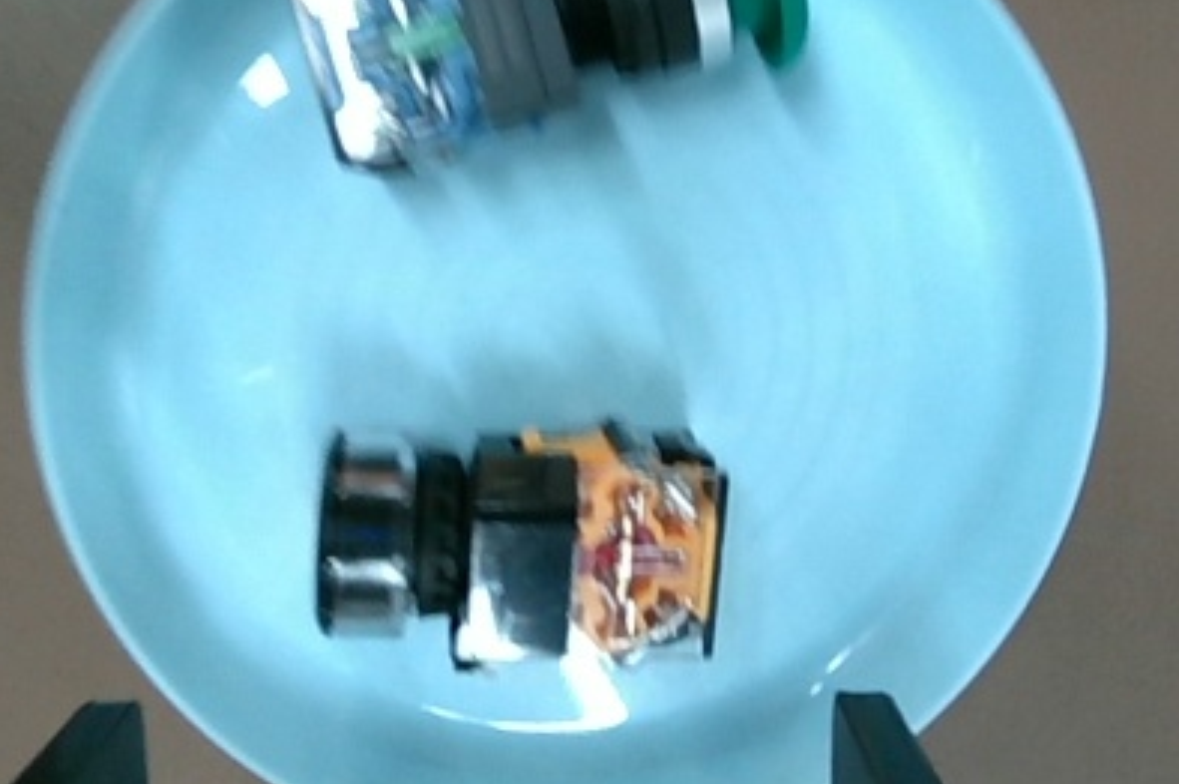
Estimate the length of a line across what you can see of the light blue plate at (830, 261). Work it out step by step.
Physical span ≈ 18.4 cm
Edge pixels: (25, 327), (1102, 327)
Span in the image = 1102 − 25 = 1077 px
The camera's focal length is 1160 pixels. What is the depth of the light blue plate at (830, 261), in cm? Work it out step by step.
Distance from the camera = focal length × physical span ÷ span in the image = 1160 × 18.4 ÷ 1077 = 19.8 cm
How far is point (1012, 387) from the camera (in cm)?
21.5
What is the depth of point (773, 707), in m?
0.217
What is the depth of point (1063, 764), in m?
0.232
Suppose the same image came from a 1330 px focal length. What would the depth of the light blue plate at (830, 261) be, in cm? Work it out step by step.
Distance from the camera = focal length × physical span ÷ span in the image = 1330 × 18.4 ÷ 1077 = 22.7 cm
